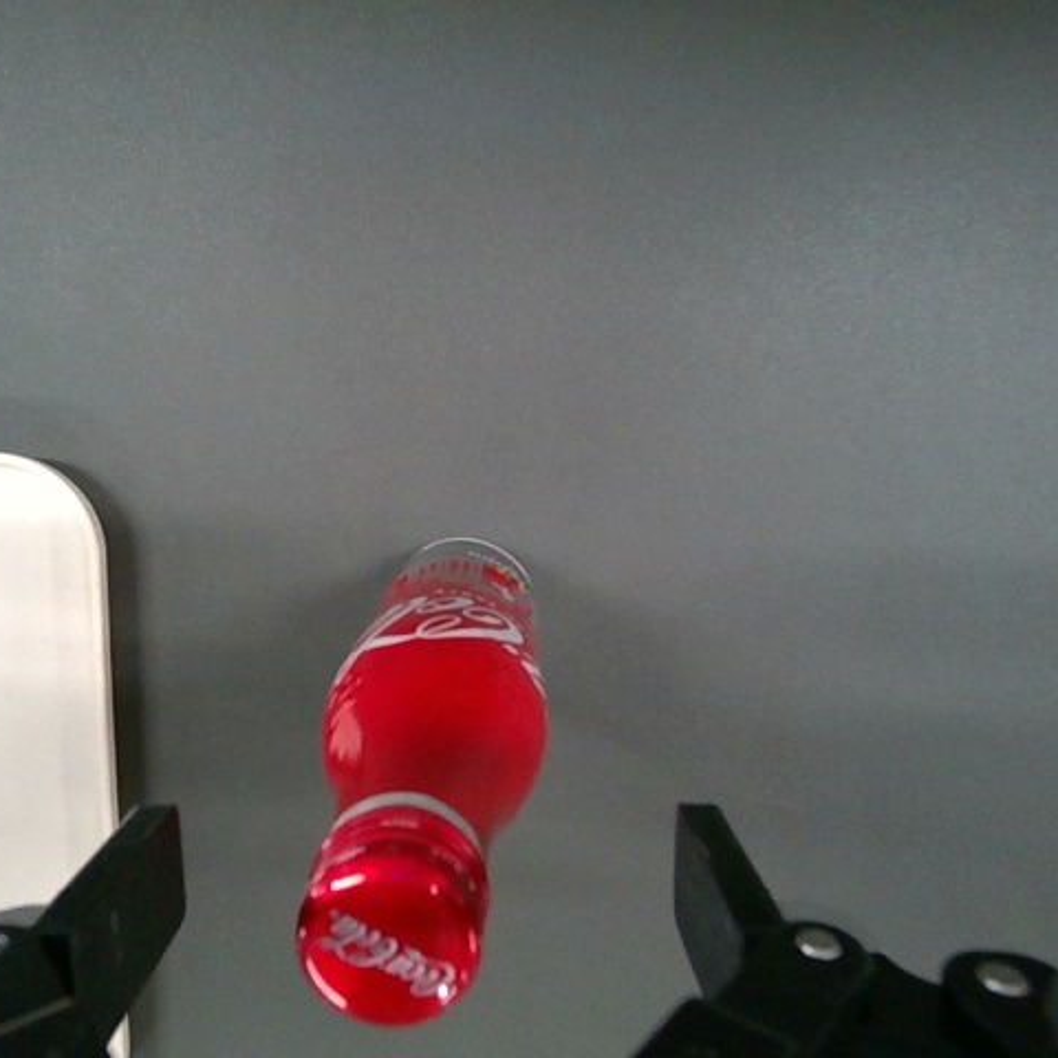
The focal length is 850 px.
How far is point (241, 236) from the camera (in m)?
0.281
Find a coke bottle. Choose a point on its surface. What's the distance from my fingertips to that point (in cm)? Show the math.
Where the fingertips would meet: pixel (419, 822), depth: about 15.5 cm
Coke bottle: pixel (419, 812), depth: about 13.6 cm
Ahead = object depth - fingertip depth = 13.6 - 15.5 = -1.9 cm
Right of the fingertips: about 0.1 cm
Down from the fingertips: about -0.8 cm
Total distance = sqrt(ahead^2 + right^2 + down^2) = sqrt((-1.9)^2 + 0.1^2 + (-0.8)^2) = 2.1 cm
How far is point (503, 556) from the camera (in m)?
0.288
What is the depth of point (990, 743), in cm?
30.3
